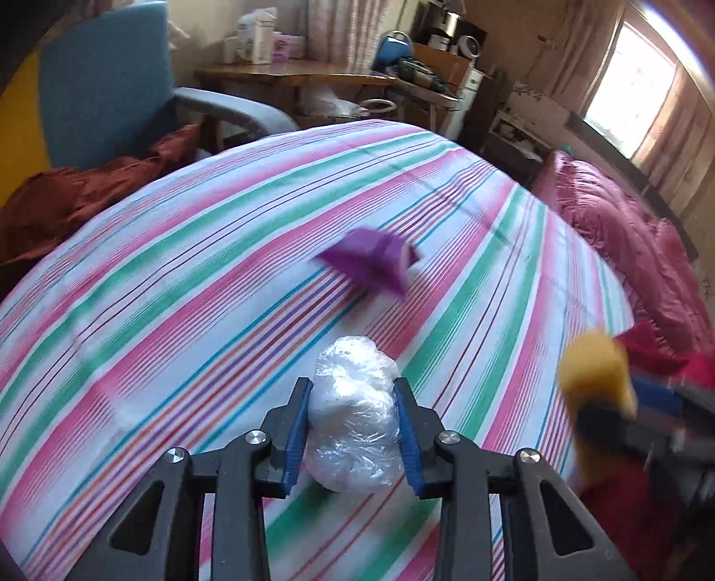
> At what distance from the camera does the spot at pixel (364, 378) appear?
Around 103 mm
> the spot at pixel (324, 452) vs the spot at pixel (245, 372), which is further away
The spot at pixel (245, 372)
> Now find how far the spot at pixel (324, 452) is from the spot at pixel (479, 367).
Around 110 mm
